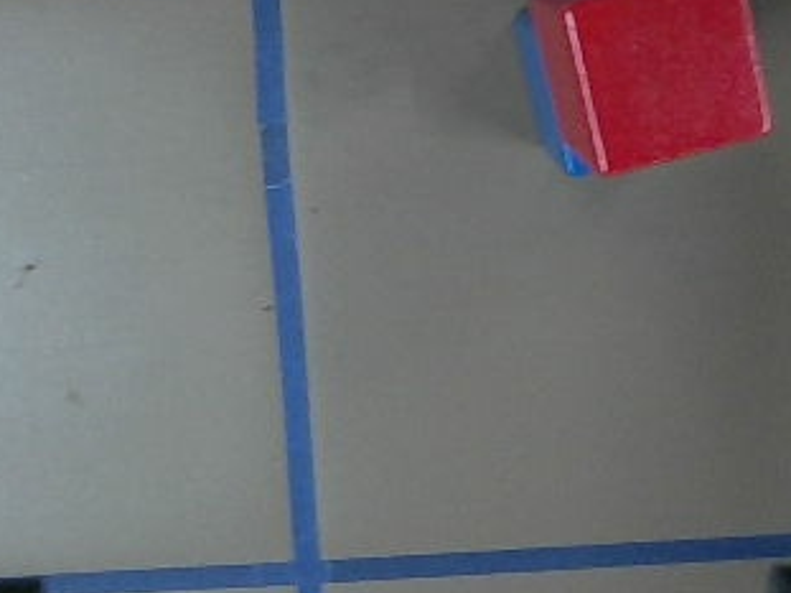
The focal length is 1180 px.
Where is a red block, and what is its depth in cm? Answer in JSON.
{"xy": [649, 47], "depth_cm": 32.3}
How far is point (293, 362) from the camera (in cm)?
44.1
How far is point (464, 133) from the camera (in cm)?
42.1
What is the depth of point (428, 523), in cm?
45.6
